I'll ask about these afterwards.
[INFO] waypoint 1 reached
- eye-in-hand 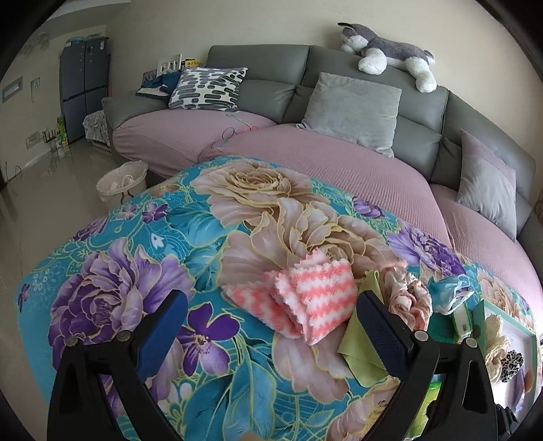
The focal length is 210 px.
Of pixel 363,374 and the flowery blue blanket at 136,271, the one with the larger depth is the flowery blue blanket at 136,271.
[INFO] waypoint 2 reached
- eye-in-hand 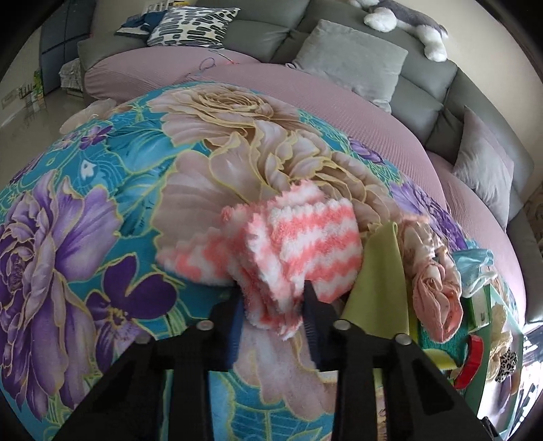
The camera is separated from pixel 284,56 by 69.3 cm.
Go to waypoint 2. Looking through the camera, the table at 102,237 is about 11.4 cm away.
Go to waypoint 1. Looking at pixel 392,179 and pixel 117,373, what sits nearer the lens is pixel 117,373.
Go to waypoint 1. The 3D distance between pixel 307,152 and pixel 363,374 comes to 53.9 cm.
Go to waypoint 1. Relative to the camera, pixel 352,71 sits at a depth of 73.2 cm.
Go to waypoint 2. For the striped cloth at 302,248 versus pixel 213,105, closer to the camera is the striped cloth at 302,248.
